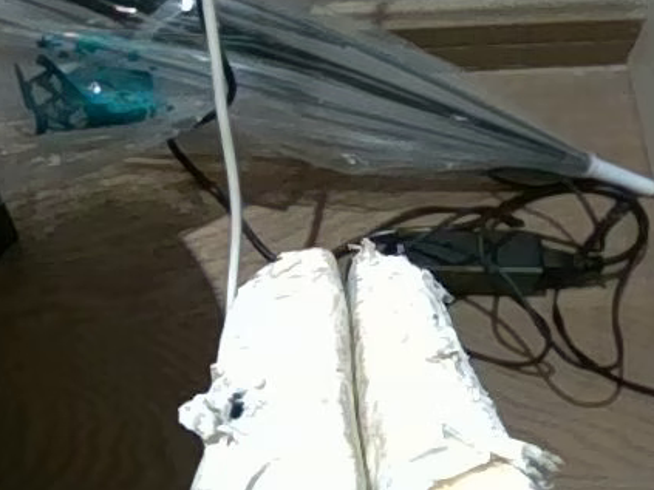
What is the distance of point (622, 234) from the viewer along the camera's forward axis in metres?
0.816

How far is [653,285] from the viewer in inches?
31.09

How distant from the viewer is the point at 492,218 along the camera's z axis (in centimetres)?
82.3

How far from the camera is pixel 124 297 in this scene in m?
0.781

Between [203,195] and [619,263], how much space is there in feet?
1.109

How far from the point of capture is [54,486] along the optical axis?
70.2 cm

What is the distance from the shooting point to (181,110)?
737 mm

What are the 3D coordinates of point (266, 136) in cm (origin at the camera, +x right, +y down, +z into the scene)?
(-5.2, -8.5, 81.6)

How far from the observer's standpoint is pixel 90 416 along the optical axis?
730 mm

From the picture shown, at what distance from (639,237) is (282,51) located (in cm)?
31.8

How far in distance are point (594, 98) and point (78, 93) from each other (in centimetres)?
44.3

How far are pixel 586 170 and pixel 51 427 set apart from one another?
47.5 cm

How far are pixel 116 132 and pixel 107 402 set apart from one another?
0.663 ft

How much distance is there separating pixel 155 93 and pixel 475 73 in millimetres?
314

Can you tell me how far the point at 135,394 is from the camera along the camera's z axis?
2.430ft

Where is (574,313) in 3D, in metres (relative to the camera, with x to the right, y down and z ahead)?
(0.188, 0.055, 0.779)

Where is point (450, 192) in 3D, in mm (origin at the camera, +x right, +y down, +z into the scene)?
(99, -41, 840)

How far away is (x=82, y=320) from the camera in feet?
2.523
